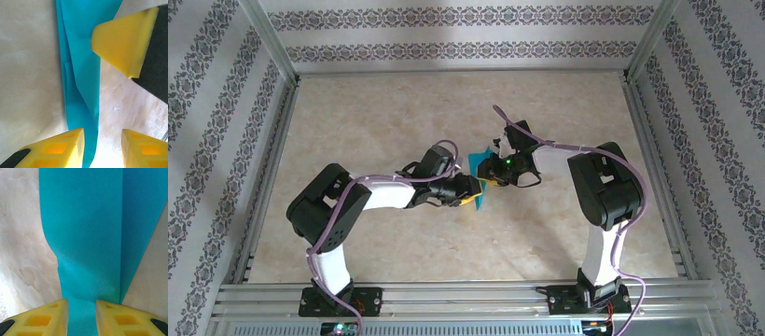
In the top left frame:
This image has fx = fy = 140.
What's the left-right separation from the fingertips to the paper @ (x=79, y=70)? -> It comes to 0.017 m to the left.
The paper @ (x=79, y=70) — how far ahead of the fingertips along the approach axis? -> Still 0.023 m.
